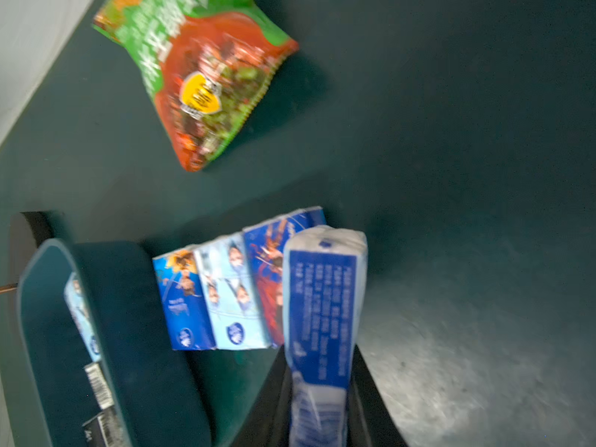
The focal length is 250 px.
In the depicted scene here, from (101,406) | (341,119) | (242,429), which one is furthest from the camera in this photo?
(101,406)

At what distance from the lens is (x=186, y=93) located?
169 mm

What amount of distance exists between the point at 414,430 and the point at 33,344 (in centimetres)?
37.2

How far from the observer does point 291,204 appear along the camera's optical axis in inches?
7.13

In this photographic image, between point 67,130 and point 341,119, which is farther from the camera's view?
point 67,130

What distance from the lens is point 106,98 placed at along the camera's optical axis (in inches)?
11.57

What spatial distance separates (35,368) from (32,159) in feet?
1.00

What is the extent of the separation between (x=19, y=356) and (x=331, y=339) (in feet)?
2.35

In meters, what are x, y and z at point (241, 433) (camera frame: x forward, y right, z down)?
(0.064, -0.014, 0.048)

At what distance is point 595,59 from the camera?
10.1cm

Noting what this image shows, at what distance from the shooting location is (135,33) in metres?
0.17

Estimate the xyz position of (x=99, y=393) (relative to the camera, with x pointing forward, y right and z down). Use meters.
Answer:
(0.195, -0.147, 0.118)

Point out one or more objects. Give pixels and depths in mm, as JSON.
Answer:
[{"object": "blue-white tissue pack", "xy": [325, 309], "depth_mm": 67}]

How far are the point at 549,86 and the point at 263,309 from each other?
0.603ft

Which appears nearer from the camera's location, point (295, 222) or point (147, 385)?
point (295, 222)

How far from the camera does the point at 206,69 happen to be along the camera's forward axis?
0.519 feet

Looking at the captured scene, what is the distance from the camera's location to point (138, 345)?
0.707ft

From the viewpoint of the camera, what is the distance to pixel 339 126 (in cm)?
16.0
